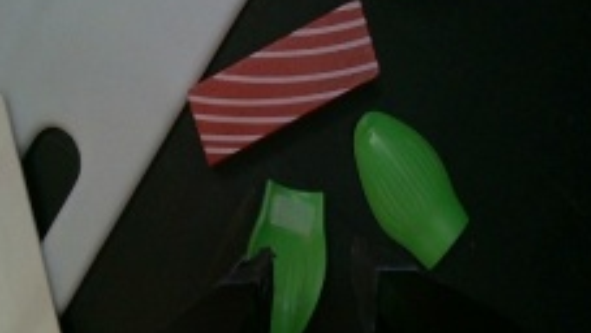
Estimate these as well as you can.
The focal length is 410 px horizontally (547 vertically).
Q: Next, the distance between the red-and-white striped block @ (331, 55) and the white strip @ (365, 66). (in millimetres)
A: 14 millimetres.
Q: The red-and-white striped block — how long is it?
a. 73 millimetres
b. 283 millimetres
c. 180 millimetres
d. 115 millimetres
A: a
